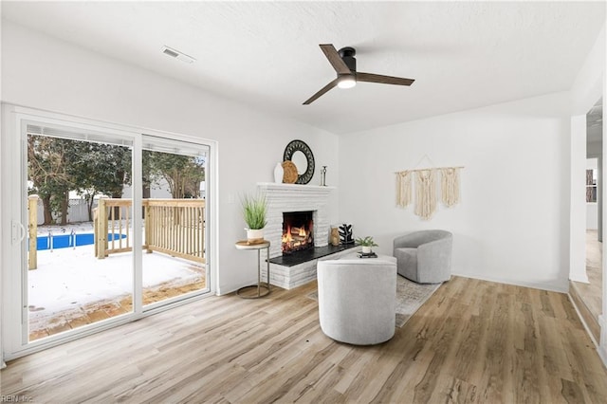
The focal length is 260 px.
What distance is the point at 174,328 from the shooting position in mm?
2539

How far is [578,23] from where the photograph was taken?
2.05 m

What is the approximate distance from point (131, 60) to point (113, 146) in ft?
2.85

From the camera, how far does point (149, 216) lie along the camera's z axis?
293 centimetres

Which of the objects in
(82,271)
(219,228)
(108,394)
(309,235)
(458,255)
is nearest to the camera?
(108,394)

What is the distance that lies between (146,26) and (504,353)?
12.6 feet

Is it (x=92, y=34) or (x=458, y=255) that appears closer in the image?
(x=92, y=34)

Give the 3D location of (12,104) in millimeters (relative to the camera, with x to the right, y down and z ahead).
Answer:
(-2271, -759, 2045)

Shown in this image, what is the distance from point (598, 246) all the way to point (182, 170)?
792 centimetres

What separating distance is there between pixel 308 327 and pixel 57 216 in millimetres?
2520

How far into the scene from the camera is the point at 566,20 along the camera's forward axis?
6.63 ft

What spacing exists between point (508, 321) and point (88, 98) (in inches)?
180

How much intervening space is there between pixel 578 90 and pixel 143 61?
4.74 metres

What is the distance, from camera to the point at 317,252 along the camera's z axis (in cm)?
442

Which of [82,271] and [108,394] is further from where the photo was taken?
[82,271]

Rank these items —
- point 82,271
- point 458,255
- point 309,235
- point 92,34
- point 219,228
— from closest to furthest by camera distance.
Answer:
1. point 92,34
2. point 82,271
3. point 219,228
4. point 458,255
5. point 309,235

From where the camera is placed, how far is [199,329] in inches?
99.0

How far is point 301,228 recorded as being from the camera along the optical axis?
4.85 meters

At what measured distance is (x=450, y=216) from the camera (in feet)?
13.9

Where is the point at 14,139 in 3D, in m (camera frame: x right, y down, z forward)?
(-2.28, -0.49, 2.06)

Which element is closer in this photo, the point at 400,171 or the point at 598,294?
the point at 598,294

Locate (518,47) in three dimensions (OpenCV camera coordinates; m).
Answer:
(1.96, -1.41, 2.39)

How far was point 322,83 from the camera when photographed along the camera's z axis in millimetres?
3104
